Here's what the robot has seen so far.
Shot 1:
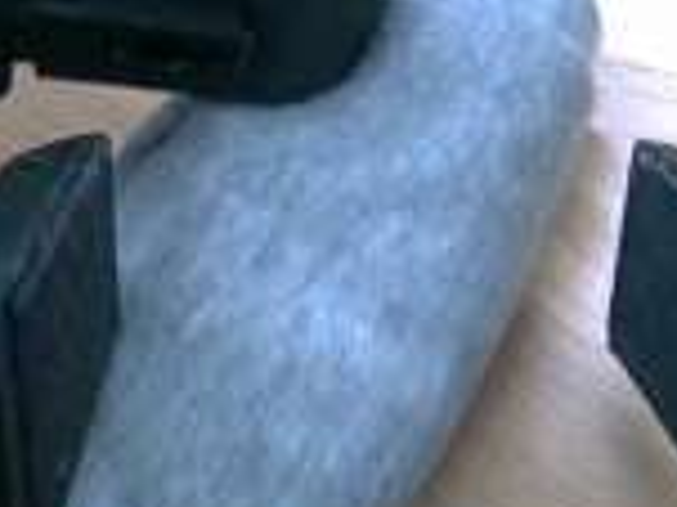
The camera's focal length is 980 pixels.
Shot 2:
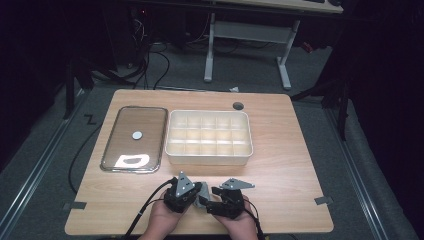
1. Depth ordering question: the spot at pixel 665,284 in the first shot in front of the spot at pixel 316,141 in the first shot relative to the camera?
Yes.
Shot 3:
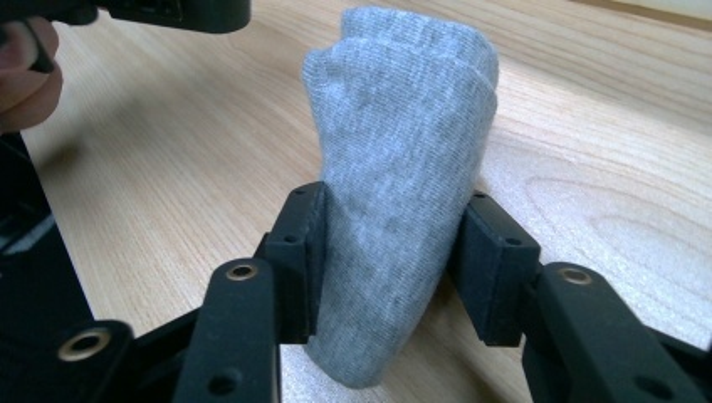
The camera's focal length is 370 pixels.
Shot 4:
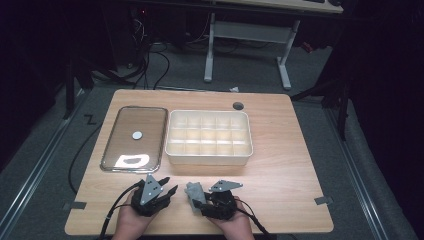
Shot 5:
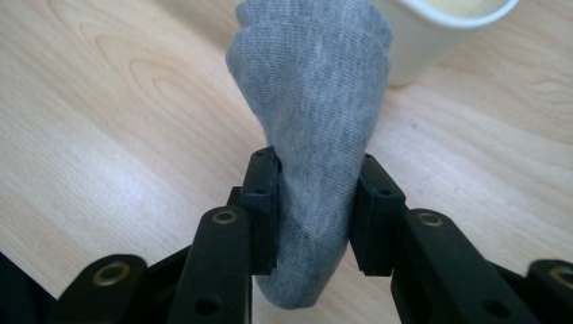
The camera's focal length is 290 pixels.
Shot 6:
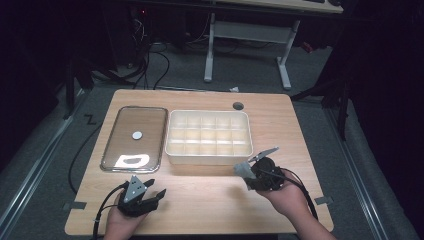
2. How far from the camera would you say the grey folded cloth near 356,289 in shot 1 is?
It's about 10.4cm away.
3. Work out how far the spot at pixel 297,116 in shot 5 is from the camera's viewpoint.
8.0cm.
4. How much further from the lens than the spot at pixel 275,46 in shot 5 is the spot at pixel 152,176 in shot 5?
Roughly 10.3cm.
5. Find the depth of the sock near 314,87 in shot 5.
7.6cm from the camera.
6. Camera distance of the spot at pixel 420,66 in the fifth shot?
I'd say 15.2cm.
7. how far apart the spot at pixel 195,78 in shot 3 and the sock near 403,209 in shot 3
Close to 17.5cm.
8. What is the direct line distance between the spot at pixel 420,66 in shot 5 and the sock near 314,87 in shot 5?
roughly 10.3cm
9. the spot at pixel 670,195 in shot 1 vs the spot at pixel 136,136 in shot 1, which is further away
The spot at pixel 136,136 in shot 1 is deeper.
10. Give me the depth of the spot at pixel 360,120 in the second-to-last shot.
Depth: 7.9cm.
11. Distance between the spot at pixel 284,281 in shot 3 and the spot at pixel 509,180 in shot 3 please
They're about 8.3cm apart.
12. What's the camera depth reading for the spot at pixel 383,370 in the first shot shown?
I'd say 9.1cm.
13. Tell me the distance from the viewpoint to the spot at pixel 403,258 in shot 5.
It's about 7.1cm away.
